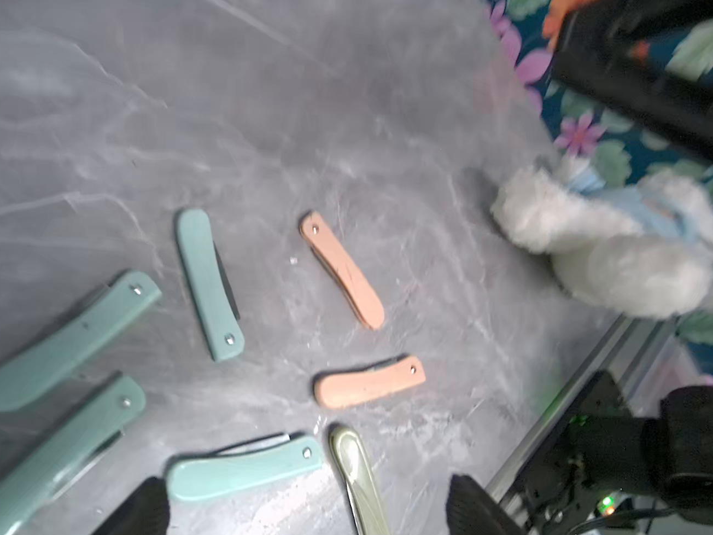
If the mint-teal knife at 241,471 swapped spots with whatever lies at the centre of the frame, would the mint-teal knife at 241,471 head left or right?
Right.
Would light from a torch held at the olive knife at 362,501 have to travel left or right across the picture to reach the mint-teal knife at 241,471?
Left.
